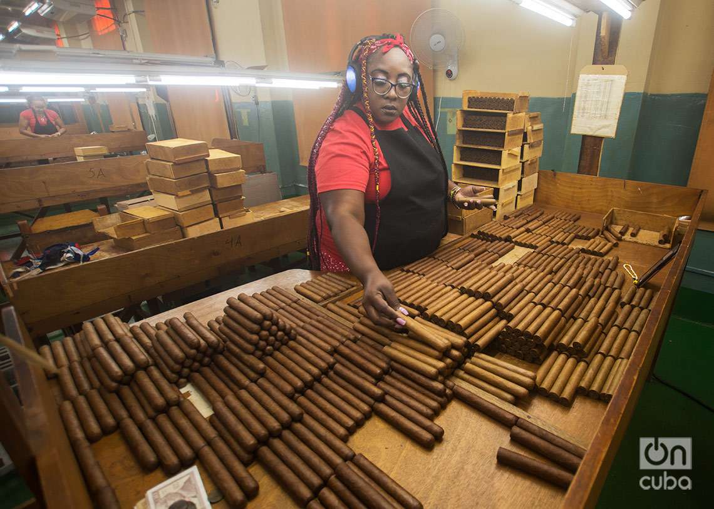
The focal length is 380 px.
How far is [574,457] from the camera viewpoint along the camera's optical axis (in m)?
1.39

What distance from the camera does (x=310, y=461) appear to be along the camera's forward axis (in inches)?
56.7

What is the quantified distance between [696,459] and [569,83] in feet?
17.1

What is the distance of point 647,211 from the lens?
4.21 metres

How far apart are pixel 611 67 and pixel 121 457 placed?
5397mm

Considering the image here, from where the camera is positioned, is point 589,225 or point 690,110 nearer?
point 589,225

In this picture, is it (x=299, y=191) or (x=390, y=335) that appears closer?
(x=390, y=335)

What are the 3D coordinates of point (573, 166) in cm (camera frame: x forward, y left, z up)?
(625, -355, 145)

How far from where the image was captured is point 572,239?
3.63m

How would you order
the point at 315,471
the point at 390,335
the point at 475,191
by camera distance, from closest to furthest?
the point at 315,471, the point at 390,335, the point at 475,191

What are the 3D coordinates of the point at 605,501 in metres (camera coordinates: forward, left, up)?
(2.88, -1.88, -1.87)

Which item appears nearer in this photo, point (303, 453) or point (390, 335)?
point (303, 453)

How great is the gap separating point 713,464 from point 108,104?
2427cm

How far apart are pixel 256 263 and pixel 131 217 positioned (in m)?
1.57

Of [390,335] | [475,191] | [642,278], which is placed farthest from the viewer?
[475,191]

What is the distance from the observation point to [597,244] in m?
3.44

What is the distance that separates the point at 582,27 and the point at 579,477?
6572 millimetres

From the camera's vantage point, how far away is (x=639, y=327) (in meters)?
2.10

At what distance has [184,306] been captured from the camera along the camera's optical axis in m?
2.69

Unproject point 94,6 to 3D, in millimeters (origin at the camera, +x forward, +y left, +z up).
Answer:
(11906, 8217, 7766)

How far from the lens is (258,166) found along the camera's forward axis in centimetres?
862

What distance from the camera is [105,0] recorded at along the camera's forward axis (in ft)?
49.6

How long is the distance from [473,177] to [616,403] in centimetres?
377
